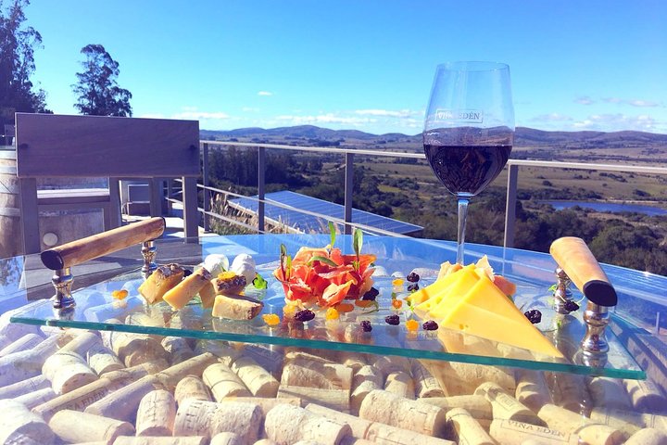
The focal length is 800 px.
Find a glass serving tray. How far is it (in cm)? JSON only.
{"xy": [349, 324], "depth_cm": 67.1}
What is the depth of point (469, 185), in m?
0.78
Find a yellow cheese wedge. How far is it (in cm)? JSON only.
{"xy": [496, 320], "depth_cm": 64.0}
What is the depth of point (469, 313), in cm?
65.2
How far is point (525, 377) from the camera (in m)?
0.63
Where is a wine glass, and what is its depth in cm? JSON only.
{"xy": [468, 131], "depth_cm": 74.1}
